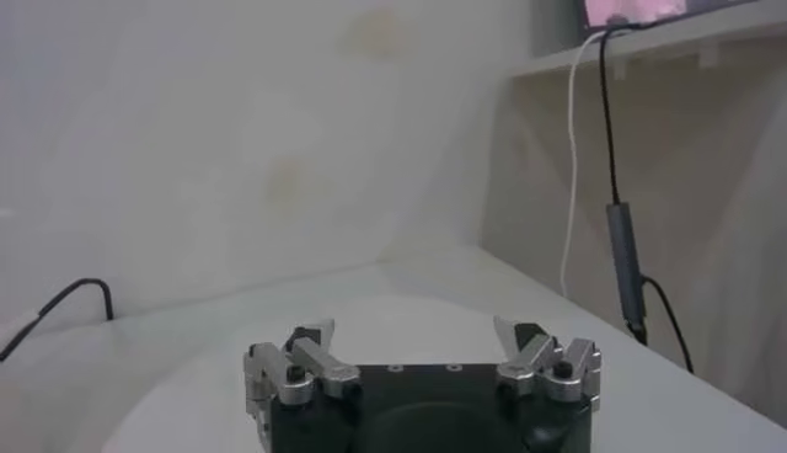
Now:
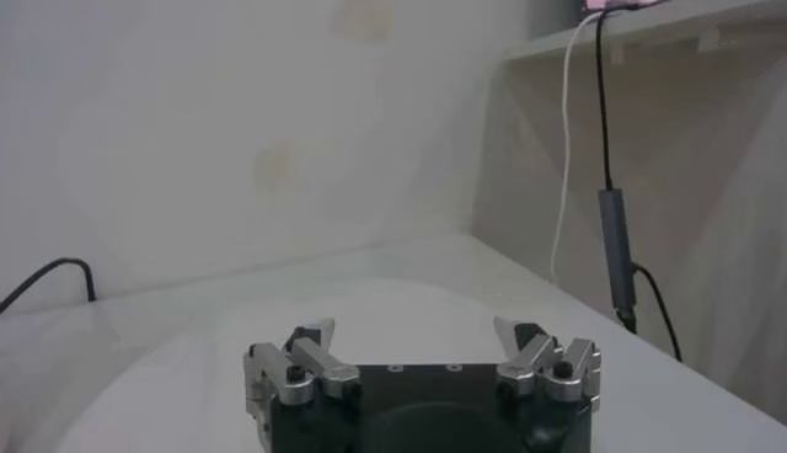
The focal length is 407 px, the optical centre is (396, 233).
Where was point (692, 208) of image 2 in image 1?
[700, 219]
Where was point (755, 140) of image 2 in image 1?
[760, 150]
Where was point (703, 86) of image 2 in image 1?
[706, 99]
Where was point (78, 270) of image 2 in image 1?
[97, 289]
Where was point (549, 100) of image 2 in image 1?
[554, 115]
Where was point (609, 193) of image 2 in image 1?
[616, 207]
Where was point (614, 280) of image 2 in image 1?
[624, 292]
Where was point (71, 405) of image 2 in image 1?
[97, 423]
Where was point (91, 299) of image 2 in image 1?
[110, 318]
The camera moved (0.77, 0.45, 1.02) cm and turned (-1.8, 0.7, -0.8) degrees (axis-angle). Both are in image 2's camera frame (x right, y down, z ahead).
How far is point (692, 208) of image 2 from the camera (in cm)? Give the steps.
Same point in image 1: (700, 219)
Lens distortion: small
Without the rotation = (700, 219) rotated by (1.8, -0.7, 0.8) degrees = (693, 211)
Shift in y = 211 - 208 = 3 px, too small to triangulate
Depth ≈ 79.8 cm
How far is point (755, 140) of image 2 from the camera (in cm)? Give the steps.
Same point in image 1: (760, 150)
Lens distortion: small
Without the rotation = (760, 150) rotated by (1.8, -0.7, 0.8) degrees = (755, 143)
Shift in y = 143 - 140 = 3 px, too small to triangulate
Depth ≈ 79.5 cm
